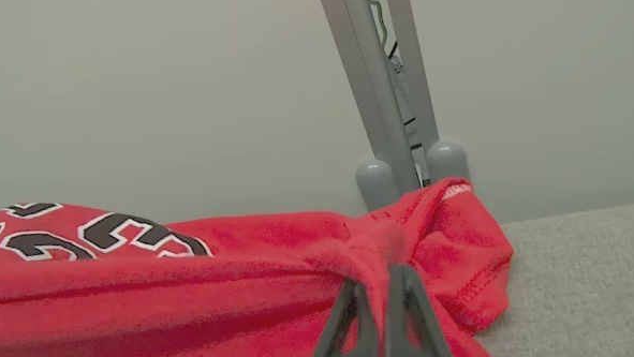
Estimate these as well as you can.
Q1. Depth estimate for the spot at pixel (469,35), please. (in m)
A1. Roughly 0.406 meters.

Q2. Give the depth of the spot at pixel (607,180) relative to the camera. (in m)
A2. Roughly 0.417 meters.

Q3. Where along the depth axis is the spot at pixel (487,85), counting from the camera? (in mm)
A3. Roughly 416 millimeters.

